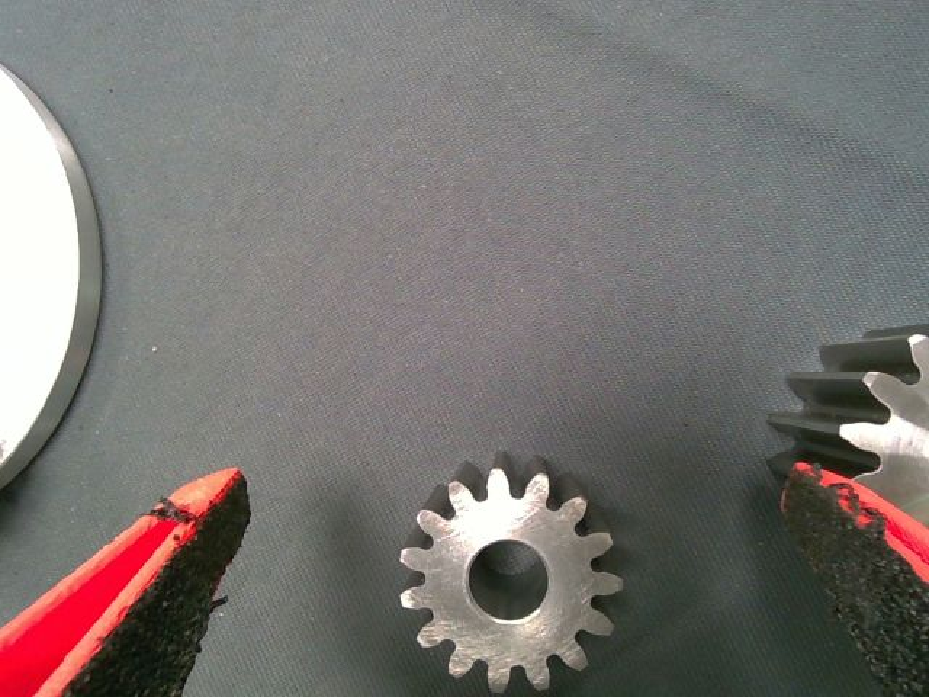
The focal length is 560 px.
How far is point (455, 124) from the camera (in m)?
0.137
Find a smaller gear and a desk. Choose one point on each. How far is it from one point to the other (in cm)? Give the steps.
Smaller gear: pixel (452, 583), depth: about 10.8 cm
Desk: pixel (437, 218), depth: about 13.7 cm
Offset in the image plane: about 7.7 cm
Depth offset = 13.7 - 10.8 = 2.9 cm
Total distance = sqrt(offset in the image plane^2 + depth offset^2) = sqrt(7.7^2 + 2.9^2) = 8.2 cm
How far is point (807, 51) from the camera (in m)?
0.131
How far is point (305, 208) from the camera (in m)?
0.139
